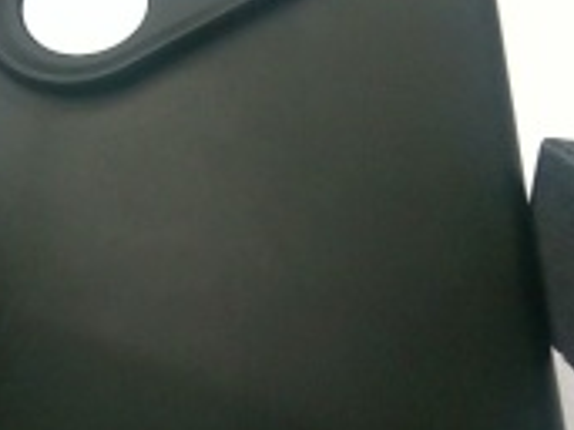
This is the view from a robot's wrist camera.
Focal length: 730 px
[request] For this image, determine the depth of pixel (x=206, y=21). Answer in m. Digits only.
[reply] 0.092
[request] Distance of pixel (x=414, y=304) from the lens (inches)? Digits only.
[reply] 3.4
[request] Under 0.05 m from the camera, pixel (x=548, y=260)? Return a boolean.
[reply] false
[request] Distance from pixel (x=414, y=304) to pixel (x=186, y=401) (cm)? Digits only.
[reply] 2.8
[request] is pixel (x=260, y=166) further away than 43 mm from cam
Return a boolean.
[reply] true
